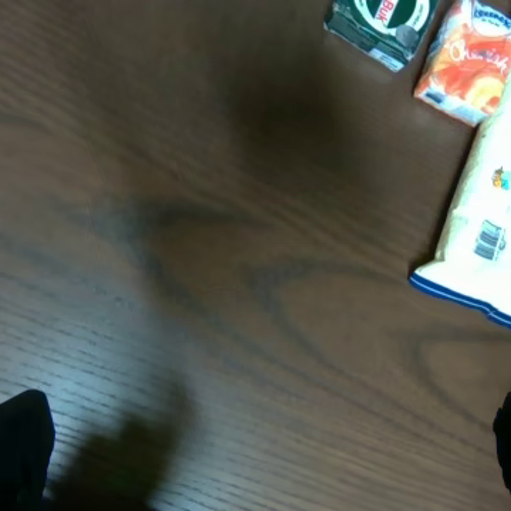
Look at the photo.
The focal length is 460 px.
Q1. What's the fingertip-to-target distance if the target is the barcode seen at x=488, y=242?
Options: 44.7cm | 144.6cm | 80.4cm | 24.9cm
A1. 24.9cm

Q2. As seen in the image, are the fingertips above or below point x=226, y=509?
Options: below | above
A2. above

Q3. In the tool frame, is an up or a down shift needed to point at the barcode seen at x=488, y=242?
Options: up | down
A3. down

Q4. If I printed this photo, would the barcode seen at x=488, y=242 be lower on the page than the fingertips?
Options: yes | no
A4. no

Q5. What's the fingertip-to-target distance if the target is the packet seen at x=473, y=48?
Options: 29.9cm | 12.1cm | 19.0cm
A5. 29.9cm

